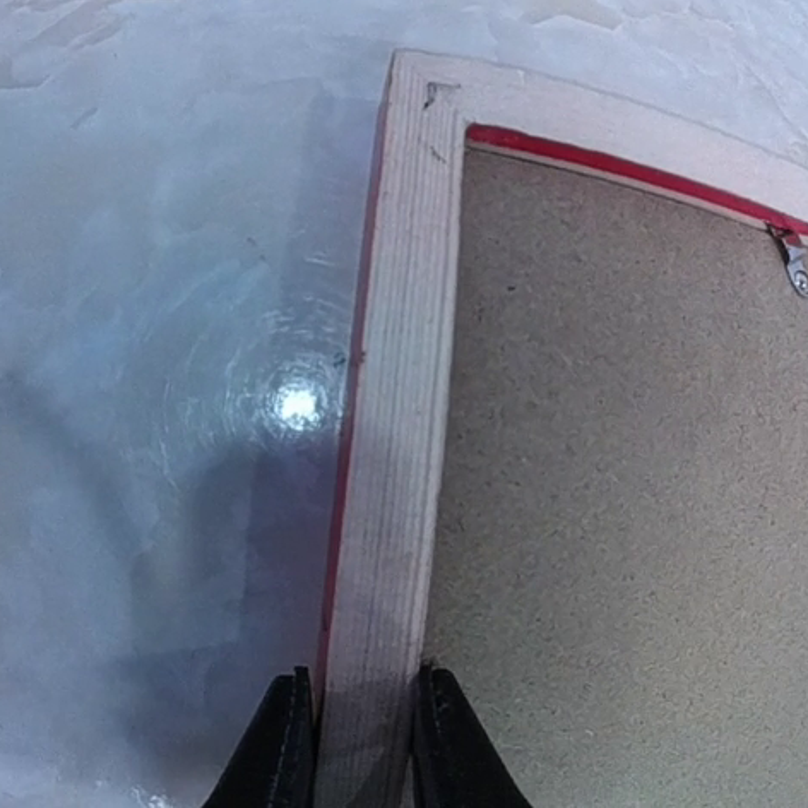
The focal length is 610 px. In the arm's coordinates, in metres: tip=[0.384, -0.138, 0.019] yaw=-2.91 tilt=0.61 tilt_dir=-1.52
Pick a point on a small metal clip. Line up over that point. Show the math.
Small metal clip: pixel (786, 238)
Where the gripper would land: (359, 697)
Offset right in the image ≈ 0.106 m
Offset up in the image ≈ 0.089 m
Image right, in the arm's axes = (cos(yaw), sin(yaw)) = (cos(-2.91), sin(-2.91)) = (-0.973, -0.230)
Image up, in the arm's axes = (-sin(yaw), cos(yaw)) = (0.230, -0.973)
Move = offset right × image right + offset up × image up = 0.106 × (-0.973, -0.230) + 0.089 × (0.230, -0.973) = (-0.083, -0.111) m
Goal = tip + move = (0.384, -0.138) + (-0.083, -0.111) = (0.301, -0.249) m
Distance to move = √((-0.083)² + (-0.111)²) = 0.139 m
Lined up to begin with (within 0.02 m)? 0.139 ≥ 0.02, so no
